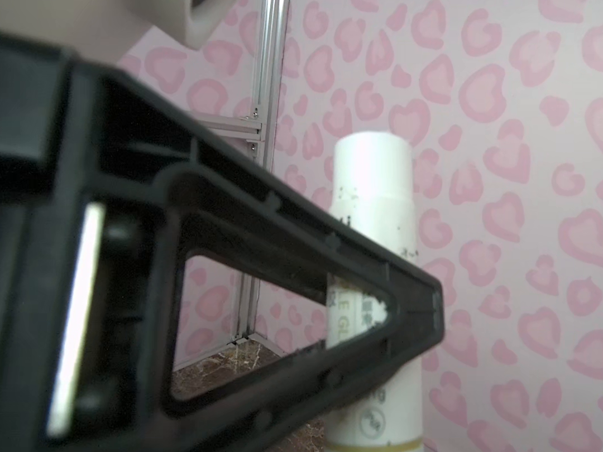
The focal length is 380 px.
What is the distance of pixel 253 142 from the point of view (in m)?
0.758

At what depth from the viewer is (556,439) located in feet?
1.427

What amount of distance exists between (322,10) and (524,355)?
0.622 meters

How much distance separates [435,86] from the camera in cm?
53.8

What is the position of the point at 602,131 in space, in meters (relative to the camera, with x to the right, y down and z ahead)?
(0.361, -0.108, 0.385)

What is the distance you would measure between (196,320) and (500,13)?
724mm

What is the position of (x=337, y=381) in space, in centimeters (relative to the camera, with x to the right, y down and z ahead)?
(0.8, 2.9, 7.3)

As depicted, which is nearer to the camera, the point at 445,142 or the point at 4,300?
the point at 4,300

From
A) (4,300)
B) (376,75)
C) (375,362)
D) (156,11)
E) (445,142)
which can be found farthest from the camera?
(376,75)

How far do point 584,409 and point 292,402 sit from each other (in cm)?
53.5

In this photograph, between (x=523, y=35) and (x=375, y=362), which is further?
(x=523, y=35)

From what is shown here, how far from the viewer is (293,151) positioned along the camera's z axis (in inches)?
29.37

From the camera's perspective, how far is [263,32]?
2.388 ft

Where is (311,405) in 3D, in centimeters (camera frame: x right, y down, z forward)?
(0.2, 3.1, 6.9)

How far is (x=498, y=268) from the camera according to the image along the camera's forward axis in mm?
481

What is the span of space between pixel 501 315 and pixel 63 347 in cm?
54.0

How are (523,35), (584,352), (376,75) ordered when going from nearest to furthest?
(584,352) → (523,35) → (376,75)

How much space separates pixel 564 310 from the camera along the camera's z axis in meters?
0.422

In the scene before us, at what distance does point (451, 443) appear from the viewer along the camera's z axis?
546 millimetres

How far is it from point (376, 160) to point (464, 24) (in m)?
0.520

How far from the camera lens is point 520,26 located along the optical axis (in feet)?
1.470

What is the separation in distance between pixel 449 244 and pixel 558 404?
0.252 meters
